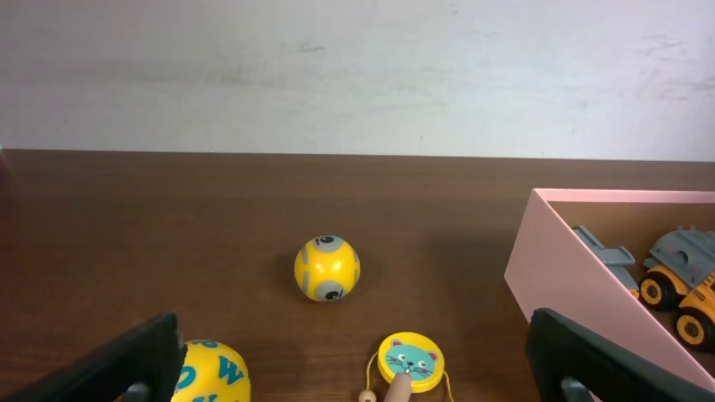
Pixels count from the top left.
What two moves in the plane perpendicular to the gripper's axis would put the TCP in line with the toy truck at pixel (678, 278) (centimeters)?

right by 27.8 cm, down by 12.4 cm

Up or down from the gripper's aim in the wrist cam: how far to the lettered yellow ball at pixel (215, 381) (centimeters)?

down by 10.2 cm

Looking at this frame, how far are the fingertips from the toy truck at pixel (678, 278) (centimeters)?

about 35.4 cm

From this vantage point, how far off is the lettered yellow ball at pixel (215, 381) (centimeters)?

about 19.6 cm

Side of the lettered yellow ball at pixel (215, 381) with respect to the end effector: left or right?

left

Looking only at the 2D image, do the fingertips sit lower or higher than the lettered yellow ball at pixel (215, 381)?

higher

